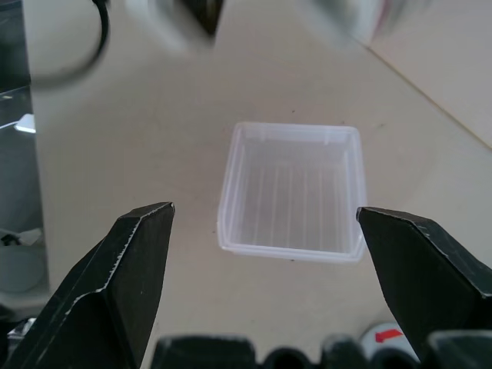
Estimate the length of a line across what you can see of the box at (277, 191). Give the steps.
Physical size: about 12.0 cm
Opposite edges: (222, 189), (365, 195)
Apparent size = sqrt((365 - 222)^2 + (195 - 189)^2) = 143 px
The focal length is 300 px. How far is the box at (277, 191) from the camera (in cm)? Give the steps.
Distance from the camera = focal length * physical size / apparent size = 300 * 12.0 / 143 = 25.2 cm
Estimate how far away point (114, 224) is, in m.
0.074
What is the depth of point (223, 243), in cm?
24.5
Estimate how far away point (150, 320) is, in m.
0.078
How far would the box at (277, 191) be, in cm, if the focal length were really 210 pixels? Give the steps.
Distance from the camera = focal length * physical size / apparent size = 210 * 12.0 / 143 = 17.6 cm
